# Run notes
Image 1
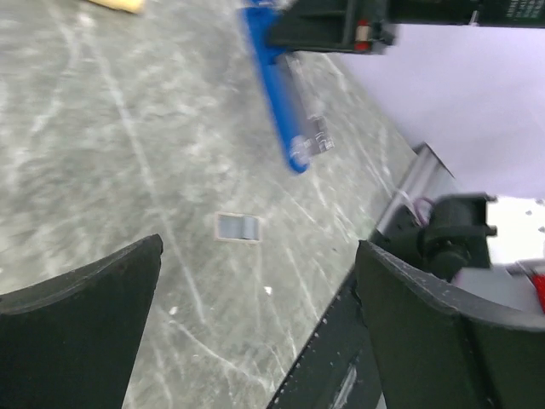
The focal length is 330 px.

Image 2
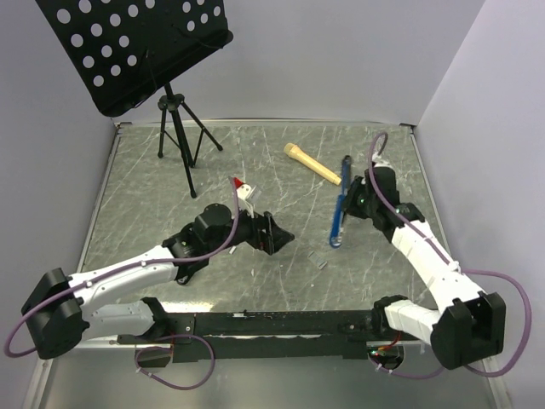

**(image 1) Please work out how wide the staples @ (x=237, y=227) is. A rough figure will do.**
It's about 3 cm across.

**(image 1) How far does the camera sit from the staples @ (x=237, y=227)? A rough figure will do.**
Its depth is about 37 cm.

